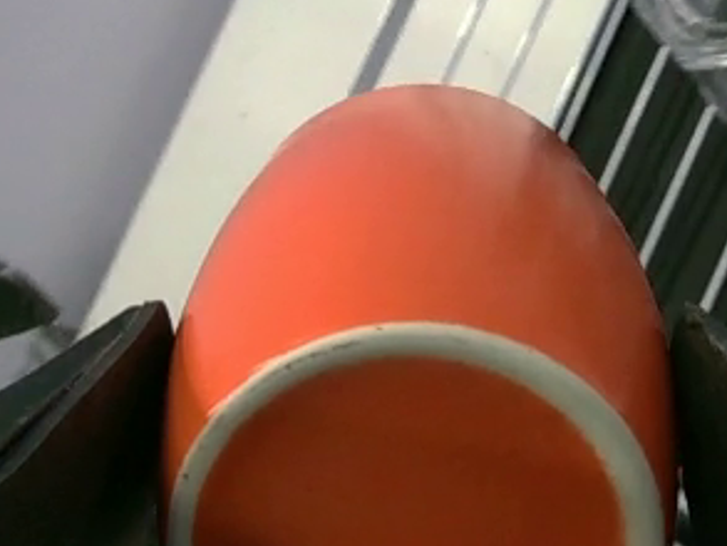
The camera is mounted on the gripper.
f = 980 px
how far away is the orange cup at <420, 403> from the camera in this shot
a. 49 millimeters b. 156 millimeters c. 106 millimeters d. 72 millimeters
c
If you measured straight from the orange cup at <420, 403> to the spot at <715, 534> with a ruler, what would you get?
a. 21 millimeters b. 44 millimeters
b
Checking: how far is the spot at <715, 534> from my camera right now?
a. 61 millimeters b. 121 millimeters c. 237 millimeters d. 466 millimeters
b
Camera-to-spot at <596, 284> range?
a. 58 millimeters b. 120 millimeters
b
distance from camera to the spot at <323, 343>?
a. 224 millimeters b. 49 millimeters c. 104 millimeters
c
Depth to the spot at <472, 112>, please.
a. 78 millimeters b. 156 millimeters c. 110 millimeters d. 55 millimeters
b
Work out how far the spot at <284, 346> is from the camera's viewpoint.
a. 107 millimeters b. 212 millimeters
a
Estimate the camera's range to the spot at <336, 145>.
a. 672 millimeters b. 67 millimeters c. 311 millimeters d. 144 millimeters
d
